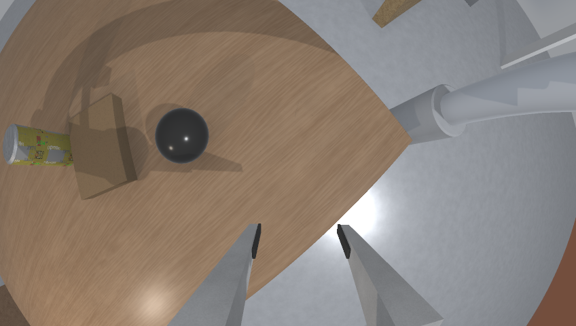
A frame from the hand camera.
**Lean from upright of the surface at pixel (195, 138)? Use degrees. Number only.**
39

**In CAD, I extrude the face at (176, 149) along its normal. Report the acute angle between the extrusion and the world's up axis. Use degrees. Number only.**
36

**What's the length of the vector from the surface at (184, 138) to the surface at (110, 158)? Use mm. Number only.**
134

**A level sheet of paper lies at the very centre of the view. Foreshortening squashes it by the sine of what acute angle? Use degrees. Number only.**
85

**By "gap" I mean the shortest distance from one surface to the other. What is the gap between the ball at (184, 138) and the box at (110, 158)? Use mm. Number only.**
63

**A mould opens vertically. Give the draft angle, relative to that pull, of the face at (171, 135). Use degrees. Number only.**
82

